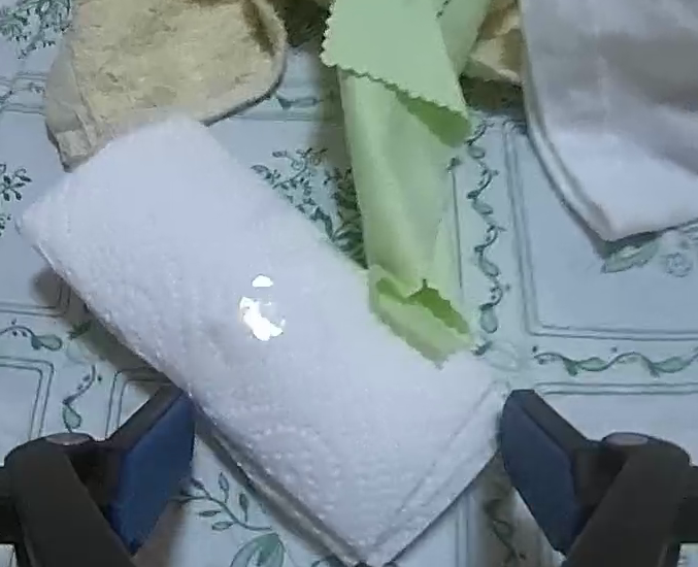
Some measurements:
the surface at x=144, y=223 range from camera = 0.17 m
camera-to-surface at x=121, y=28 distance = 0.22 m
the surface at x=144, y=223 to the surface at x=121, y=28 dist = 0.08 m
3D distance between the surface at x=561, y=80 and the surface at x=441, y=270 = 0.07 m
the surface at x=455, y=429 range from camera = 0.16 m
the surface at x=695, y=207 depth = 0.21 m
